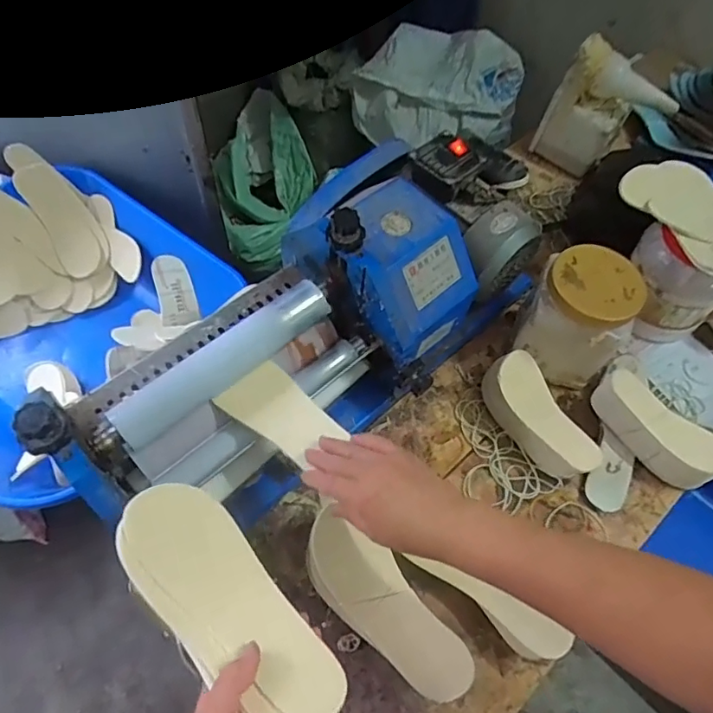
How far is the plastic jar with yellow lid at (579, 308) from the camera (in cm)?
74.0
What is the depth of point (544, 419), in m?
0.682
